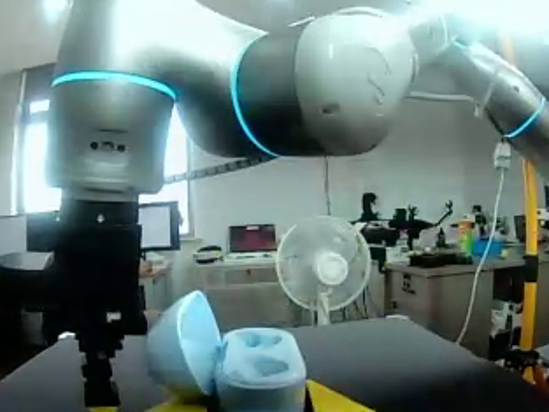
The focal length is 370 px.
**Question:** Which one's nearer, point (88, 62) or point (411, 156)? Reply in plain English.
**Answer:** Of point (88, 62) and point (411, 156), the lower depth value goes to point (88, 62).

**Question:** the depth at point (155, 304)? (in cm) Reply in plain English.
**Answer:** Point (155, 304) appears at a camera distance of 238 centimeters.

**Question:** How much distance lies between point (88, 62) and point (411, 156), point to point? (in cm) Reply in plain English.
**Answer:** The straight-line distance between point (88, 62) and point (411, 156) is 300 centimeters.

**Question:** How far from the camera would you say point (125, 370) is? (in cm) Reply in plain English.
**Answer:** Measured from the camera, point (125, 370) is 46 centimeters away.

